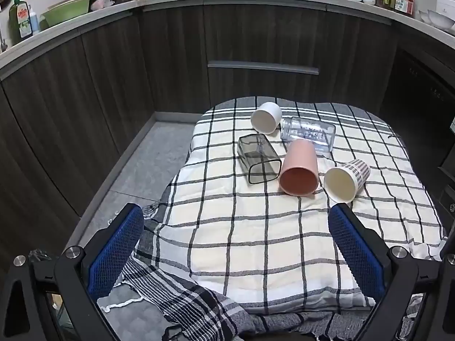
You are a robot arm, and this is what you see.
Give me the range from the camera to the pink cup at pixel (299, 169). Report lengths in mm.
I'd say 403 mm.
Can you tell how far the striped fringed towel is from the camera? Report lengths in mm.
Somewhere near 195 mm.
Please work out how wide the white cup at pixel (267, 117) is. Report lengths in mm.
About 84 mm.
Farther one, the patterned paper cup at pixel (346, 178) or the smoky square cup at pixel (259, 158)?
Looks like the smoky square cup.
